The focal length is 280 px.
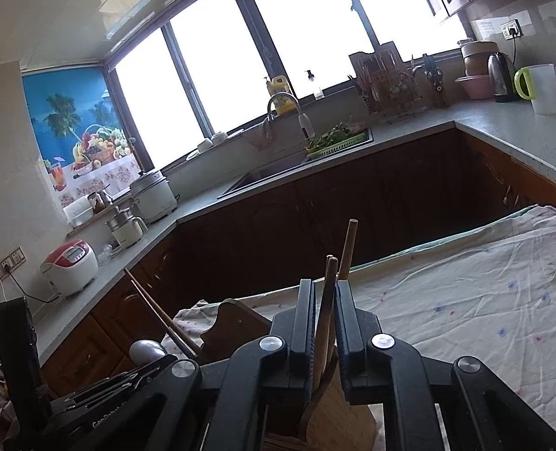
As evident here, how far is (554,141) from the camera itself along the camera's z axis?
0.389 m

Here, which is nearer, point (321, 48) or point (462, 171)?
point (462, 171)

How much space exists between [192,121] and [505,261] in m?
2.134

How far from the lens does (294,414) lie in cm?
17.3

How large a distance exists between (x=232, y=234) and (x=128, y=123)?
1543 mm

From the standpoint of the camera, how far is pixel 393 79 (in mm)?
1191

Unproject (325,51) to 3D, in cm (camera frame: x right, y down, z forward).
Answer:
(27.0, -109.7, 153.8)

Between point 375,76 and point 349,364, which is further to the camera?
point 375,76

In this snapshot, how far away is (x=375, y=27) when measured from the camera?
4.534 feet

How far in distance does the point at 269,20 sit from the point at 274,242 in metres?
1.454

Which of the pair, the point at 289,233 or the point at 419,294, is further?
the point at 289,233

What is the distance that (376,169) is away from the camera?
107.9 cm

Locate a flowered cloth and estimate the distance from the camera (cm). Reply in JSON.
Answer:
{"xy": [520, 313], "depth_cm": 22.7}

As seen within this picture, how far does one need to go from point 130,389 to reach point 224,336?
10.2 centimetres

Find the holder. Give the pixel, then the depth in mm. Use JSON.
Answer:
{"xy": [340, 428], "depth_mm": 159}

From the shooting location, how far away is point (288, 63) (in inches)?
64.58

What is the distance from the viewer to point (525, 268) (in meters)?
0.271

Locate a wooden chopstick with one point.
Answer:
(328,290)

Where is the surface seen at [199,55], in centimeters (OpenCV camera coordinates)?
(-62.0, -123.1, 177.3)

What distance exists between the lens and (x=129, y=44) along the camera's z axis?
5.845 feet
